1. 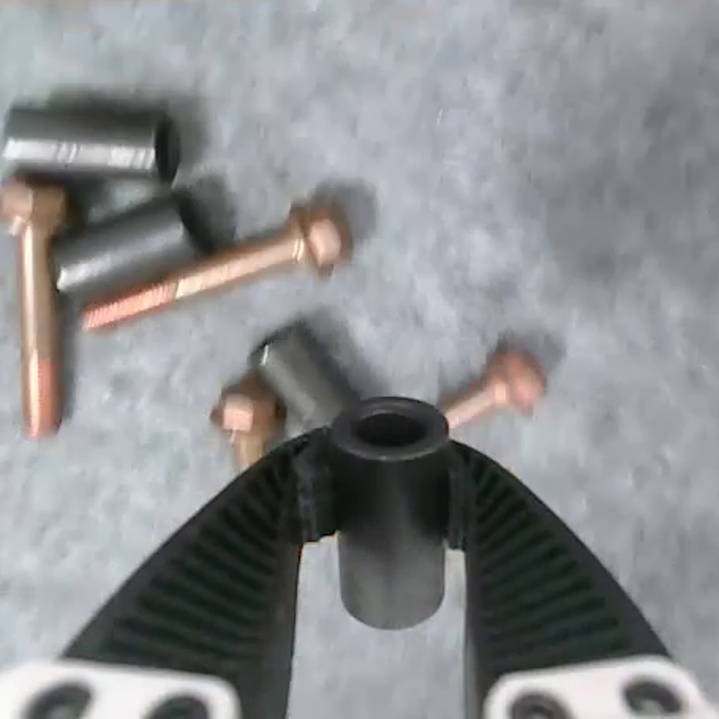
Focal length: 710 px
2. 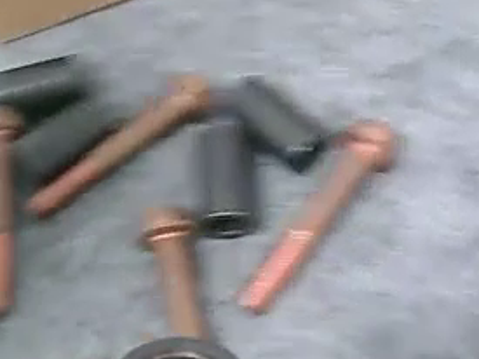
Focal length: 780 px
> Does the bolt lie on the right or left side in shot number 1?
left
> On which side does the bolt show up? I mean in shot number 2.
right
